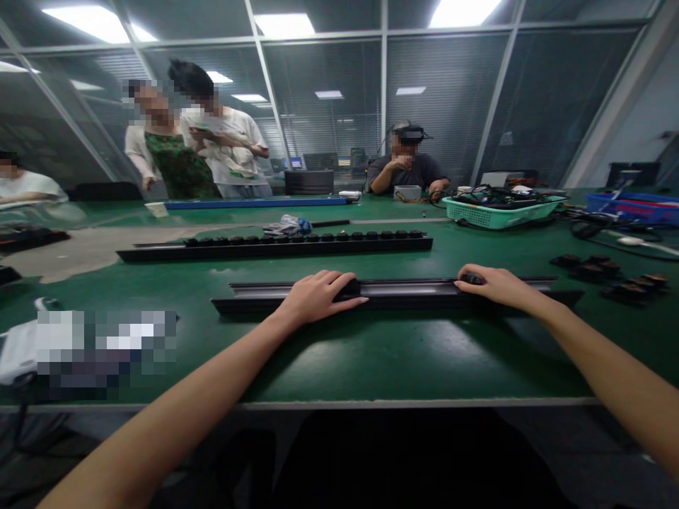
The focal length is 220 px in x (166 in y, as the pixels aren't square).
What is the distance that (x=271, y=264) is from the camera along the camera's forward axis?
2.013 feet

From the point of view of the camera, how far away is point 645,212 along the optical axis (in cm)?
66.8

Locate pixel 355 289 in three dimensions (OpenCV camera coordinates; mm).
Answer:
(28, 80, 374)

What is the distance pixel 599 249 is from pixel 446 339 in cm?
60.1

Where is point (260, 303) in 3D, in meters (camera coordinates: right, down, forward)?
(-0.157, 0.132, 0.464)

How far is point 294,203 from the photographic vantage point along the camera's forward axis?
135.0cm

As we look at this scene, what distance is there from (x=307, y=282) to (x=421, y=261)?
34.6cm

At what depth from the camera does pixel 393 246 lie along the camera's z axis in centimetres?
64.2

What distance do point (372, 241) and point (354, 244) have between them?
56 mm

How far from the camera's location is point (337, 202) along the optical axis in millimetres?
1295

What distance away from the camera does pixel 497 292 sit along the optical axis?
0.289 m

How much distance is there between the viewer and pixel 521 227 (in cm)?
74.9

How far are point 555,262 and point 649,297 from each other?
7.18 inches

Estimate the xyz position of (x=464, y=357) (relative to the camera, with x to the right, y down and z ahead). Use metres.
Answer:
(0.170, 0.186, 0.273)

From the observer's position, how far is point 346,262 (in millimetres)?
608

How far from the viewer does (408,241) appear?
0.634 m
